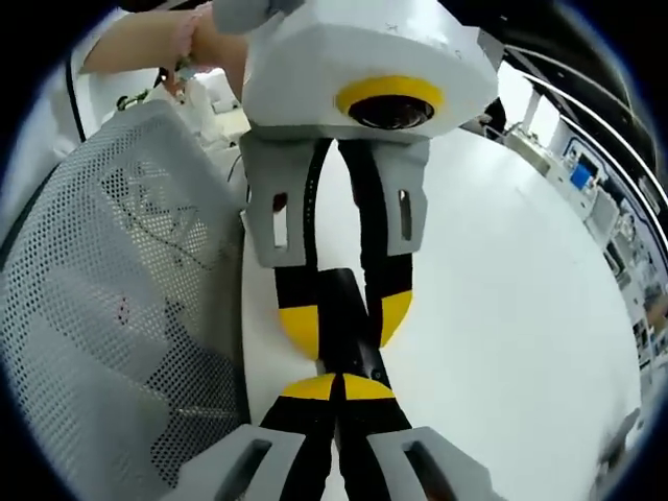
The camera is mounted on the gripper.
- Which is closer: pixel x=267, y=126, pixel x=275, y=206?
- pixel x=267, y=126
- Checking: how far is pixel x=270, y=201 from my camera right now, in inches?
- around 3.6 inches
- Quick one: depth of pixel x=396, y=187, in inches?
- around 4.1 inches
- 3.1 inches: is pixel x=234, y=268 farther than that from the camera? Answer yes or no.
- yes
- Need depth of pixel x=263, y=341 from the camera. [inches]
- around 5.7 inches
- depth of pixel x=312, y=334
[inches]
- around 4.9 inches
